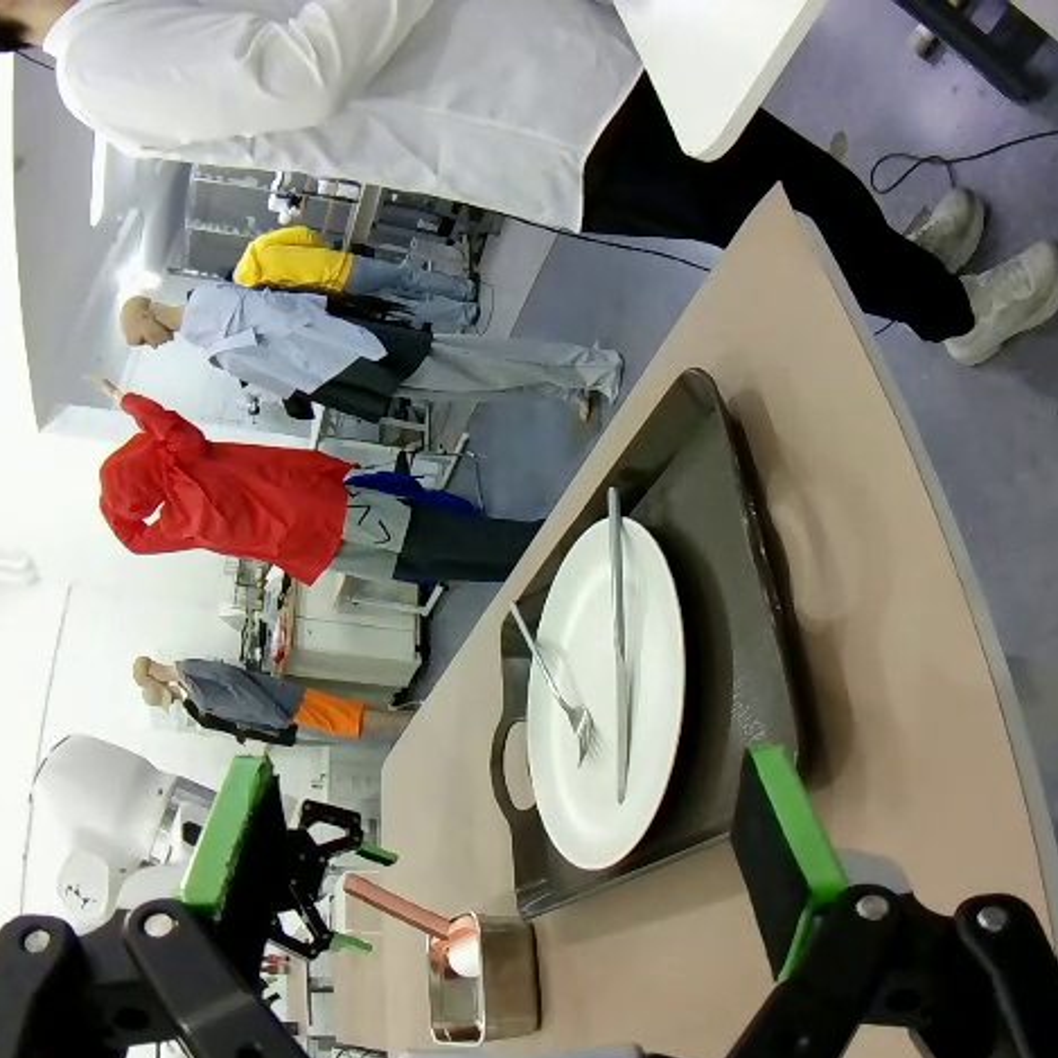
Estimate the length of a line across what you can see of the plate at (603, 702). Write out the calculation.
Physical size ~ 25.4 cm
Opposite edges: (606, 522), (606, 867)
Apparent size = 867 - 522 = 345 px
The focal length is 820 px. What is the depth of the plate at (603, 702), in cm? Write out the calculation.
Depth = focal length * physical size / apparent size = 820 * 25.4 / 345 = 60.4 cm
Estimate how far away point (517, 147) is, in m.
0.88
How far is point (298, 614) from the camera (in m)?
4.55
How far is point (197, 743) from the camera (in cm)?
513.0
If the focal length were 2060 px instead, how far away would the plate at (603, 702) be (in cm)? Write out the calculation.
Depth = focal length * physical size / apparent size = 2060 * 25.4 / 345 = 151.7 cm
